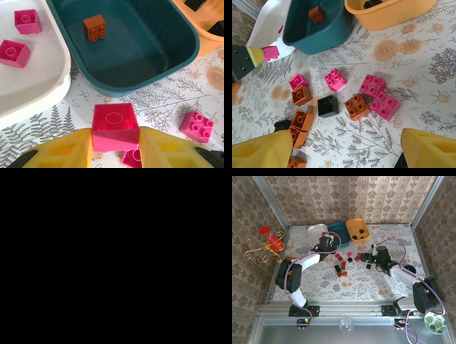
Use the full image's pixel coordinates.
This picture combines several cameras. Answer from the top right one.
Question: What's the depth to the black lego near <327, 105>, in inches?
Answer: around 9.4 inches

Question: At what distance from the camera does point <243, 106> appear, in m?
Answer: around 0.413 metres

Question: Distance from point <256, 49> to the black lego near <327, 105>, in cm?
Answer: around 15.2 centimetres

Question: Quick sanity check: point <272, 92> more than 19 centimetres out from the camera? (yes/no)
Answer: yes

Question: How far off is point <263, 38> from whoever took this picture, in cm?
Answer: around 44.9 centimetres

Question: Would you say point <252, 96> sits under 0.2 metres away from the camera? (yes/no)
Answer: no

